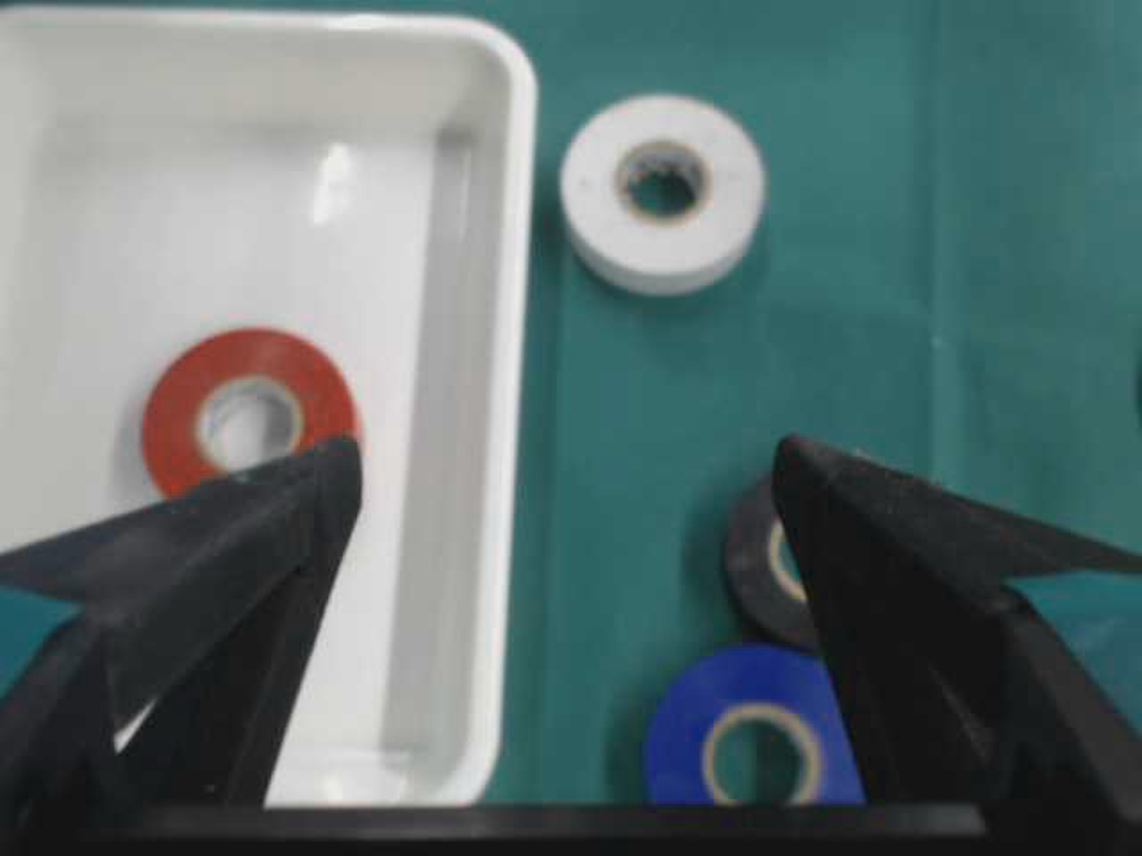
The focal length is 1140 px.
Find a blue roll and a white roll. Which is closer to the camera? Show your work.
Blue roll: pixel (778, 687), depth ≈ 36.9 cm
White roll: pixel (645, 250), depth ≈ 42.1 cm
Depths: 36.9 < 42.1
Closer: blue roll
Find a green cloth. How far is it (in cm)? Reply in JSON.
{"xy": [1092, 607], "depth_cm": 9.6}
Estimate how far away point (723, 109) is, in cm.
46.1
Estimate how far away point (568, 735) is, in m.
0.384
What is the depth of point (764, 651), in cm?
37.2
